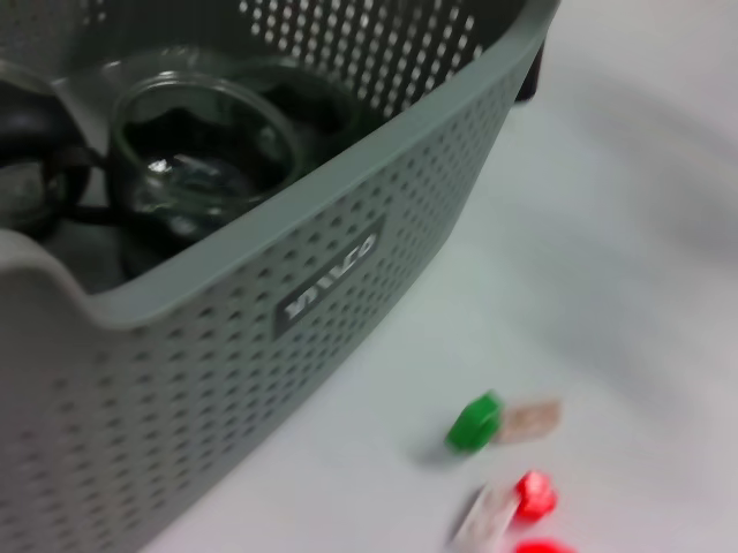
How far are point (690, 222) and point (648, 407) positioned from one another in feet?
0.528

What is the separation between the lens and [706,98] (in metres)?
0.570

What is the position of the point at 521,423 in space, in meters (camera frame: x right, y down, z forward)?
(0.074, 0.065, 0.323)

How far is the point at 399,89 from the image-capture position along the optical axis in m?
0.398

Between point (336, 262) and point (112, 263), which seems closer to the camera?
point (336, 262)

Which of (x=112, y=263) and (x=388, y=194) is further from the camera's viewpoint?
(x=112, y=263)

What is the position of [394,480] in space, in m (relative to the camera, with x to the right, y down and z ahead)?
(0.014, 0.086, 0.301)

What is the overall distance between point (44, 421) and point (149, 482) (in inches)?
2.88

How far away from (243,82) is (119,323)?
0.286 metres

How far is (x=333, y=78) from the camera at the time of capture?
422 millimetres

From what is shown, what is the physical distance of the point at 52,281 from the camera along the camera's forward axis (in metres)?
0.113

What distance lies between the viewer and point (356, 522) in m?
0.286

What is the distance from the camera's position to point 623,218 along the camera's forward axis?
1.467 ft

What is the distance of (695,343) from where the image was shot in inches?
15.24

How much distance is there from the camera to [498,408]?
0.300m

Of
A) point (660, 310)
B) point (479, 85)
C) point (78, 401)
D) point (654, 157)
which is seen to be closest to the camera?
point (78, 401)

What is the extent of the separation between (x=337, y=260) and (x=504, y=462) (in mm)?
145

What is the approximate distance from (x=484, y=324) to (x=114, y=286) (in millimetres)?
185

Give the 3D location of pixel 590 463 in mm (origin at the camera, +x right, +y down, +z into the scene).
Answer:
(105, 84, 325)

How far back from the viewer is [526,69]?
30.4 cm

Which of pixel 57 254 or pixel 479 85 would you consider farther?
pixel 57 254

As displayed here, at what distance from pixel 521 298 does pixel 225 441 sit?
0.198 meters

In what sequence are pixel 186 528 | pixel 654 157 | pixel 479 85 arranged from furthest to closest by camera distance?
pixel 654 157, pixel 186 528, pixel 479 85
